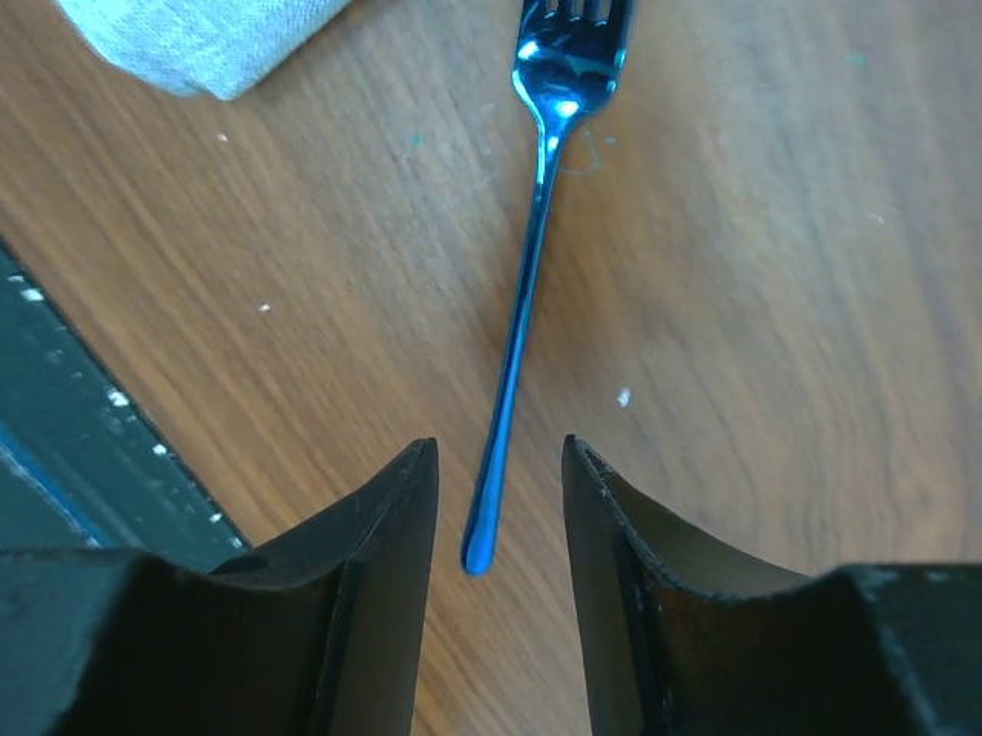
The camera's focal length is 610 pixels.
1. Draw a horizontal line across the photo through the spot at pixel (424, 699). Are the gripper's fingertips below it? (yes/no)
no
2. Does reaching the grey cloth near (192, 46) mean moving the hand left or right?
left
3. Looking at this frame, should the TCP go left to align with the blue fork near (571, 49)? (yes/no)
no
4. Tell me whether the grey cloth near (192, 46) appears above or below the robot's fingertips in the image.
above
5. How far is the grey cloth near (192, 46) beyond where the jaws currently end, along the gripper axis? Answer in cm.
about 5.0 cm
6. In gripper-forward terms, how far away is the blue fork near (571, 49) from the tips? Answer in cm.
about 5.9 cm
